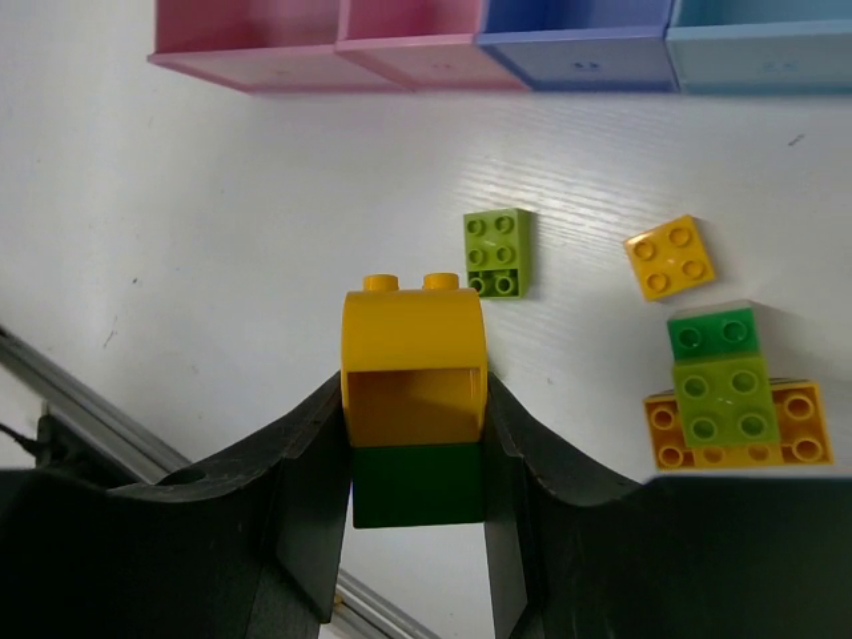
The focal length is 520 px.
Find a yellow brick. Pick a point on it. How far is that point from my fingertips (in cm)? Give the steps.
Where the fingertips would meet: pixel (417, 383), depth: about 14.9 cm
Yellow brick: pixel (671, 257), depth: about 23.8 cm
Forward = object depth - fingertip depth = 23.8 - 14.9 = 8.9 cm
Right of the fingertips: about 11.3 cm
Down from the fingertips: about -4.6 cm
Total distance = sqrt(forward^2 + right^2 + down^2) = sqrt(8.9^2 + 11.3^2 + (-4.6)^2) = 15.1 cm
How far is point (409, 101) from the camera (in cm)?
31.6
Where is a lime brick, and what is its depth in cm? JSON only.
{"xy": [499, 253], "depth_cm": 27.9}
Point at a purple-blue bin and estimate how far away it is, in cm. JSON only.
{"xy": [573, 40], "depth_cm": 19.7}
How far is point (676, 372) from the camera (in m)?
0.20
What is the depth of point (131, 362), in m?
0.48
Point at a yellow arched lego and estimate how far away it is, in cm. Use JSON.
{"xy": [413, 366], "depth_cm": 11.4}
